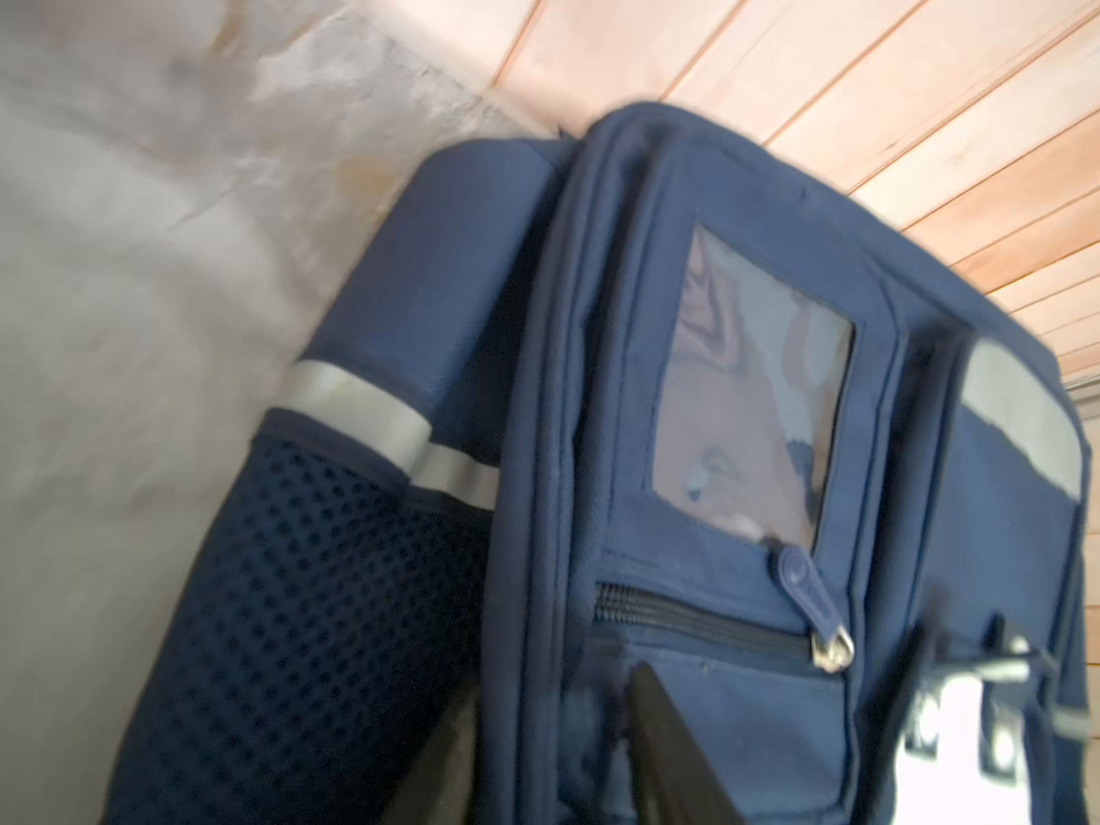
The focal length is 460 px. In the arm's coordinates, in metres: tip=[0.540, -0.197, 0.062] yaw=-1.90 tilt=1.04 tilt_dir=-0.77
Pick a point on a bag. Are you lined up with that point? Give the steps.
Bag: at (779, 508)
Where the gripper would land, going straight down: (555, 690)
Error right in the picture ≈ 0.065 m
Error up in the picture ≈ 0.041 m
Picture right, in the arm's axes = (cos(yaw), sin(yaw)) = (cos(-1.90), sin(-1.90)) = (-0.323, -0.946)
Picture up, in the arm's axes = (-sin(yaw), cos(yaw)) = (0.946, -0.323)
Move = error right × picture right + error up × picture up = 0.065 × (-0.323, -0.946) + 0.041 × (0.946, -0.323) = (0.018, -0.075) m
Target = tip + move = (0.540, -0.197) + (0.018, -0.075) = (0.558, -0.272) m
Length of the move = √(0.018² + (-0.075)²) = 0.077 m
Lined up (within 0.02 m)? 0.077 ≥ 0.02, so no
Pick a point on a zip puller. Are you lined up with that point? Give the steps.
Zip puller: at (798, 579)
Where the gripper would land, going straight down: (555, 690)
Error right in the picture ≈ 0.069 m
Error up in the picture ≈ 0.024 m
Picture right, in the arm's axes = (cos(yaw), sin(yaw)) = (cos(-1.90), sin(-1.90)) = (-0.323, -0.946)
Picture up, in the arm's axes = (-sin(yaw), cos(yaw)) = (0.946, -0.323)
Move = error right × picture right + error up × picture up = 0.069 × (-0.323, -0.946) + 0.024 × (0.946, -0.323) = (0.000, -0.073) m
Target = tip + move = (0.540, -0.197) + (0.000, -0.073) = (0.540, -0.270) m
Length of the move = √(0.000² + (-0.073)²) = 0.073 m
Lined up (within 0.02 m)? 0.073 ≥ 0.02, so no
